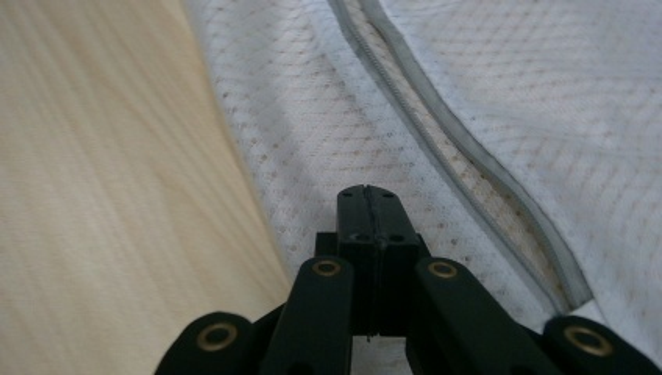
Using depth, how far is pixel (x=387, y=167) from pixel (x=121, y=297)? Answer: ~9.0 cm.
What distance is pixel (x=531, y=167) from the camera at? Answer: ~11.5 cm.
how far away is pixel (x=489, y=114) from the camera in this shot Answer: ~11.0 cm.
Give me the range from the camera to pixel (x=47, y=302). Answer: ~10.1 cm.
